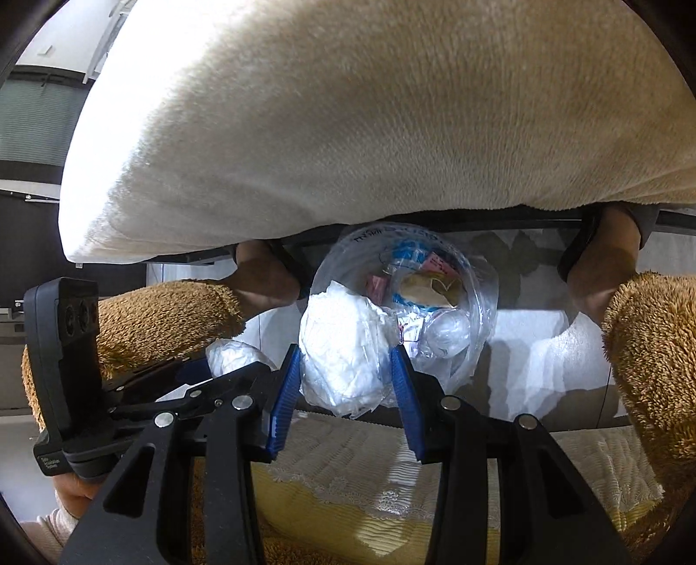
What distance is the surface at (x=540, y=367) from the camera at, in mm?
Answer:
342
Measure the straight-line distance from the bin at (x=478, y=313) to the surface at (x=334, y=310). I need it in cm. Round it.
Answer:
23
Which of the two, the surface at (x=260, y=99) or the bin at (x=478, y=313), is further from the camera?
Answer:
bin at (x=478, y=313)
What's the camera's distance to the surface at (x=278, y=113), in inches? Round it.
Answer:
3
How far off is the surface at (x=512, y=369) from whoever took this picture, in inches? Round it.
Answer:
15
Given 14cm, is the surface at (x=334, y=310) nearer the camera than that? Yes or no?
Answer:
Yes
